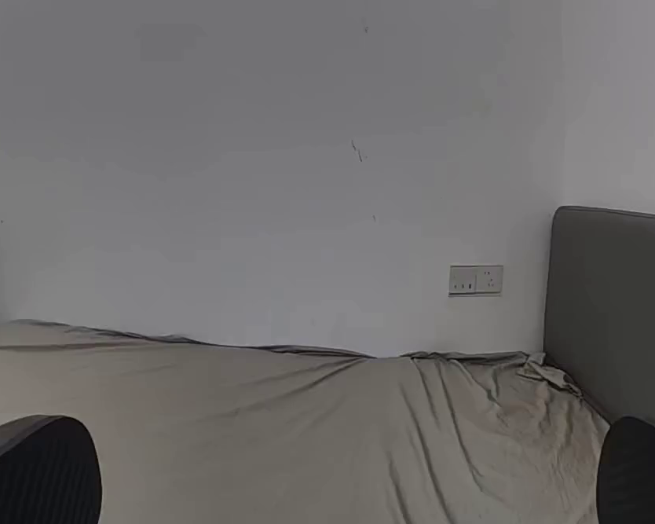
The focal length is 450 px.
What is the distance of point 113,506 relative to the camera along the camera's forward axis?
0.661m

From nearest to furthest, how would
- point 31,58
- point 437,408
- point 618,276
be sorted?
point 618,276, point 437,408, point 31,58

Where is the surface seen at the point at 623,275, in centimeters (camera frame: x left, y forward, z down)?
(-69.3, 90.5, 4.7)

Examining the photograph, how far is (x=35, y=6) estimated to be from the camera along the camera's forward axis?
1.299m

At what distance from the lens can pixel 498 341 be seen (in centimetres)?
143.0

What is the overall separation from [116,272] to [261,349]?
0.573 meters

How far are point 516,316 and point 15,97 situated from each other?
2.002 metres

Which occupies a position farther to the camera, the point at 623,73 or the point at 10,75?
the point at 10,75

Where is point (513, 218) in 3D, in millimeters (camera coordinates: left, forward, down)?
(-598, 1353, -131)

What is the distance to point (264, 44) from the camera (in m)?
1.299

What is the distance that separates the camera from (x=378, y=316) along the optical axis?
1437 mm

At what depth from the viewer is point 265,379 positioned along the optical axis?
4.066 ft

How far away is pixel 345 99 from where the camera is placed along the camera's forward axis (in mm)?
1319

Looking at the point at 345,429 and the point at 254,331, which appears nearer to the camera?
the point at 345,429

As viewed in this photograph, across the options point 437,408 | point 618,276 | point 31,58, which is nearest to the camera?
point 618,276

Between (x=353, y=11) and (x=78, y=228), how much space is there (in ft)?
3.951

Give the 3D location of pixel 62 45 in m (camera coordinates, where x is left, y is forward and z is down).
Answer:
(0.988, 1.325, -0.765)

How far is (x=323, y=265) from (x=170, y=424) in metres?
0.681

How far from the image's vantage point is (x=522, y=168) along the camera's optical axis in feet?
4.338

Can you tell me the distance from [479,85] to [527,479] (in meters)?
1.125

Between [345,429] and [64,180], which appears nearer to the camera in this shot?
[345,429]

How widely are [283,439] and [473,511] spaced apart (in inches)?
17.05

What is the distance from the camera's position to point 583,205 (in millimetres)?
1244
